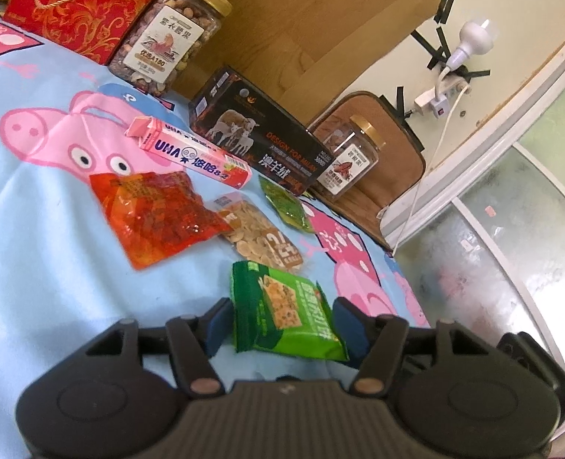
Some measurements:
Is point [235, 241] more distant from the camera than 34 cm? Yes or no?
No.

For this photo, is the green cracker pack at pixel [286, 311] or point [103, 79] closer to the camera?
The green cracker pack at pixel [286, 311].

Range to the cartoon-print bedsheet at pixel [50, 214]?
~9.9 cm.

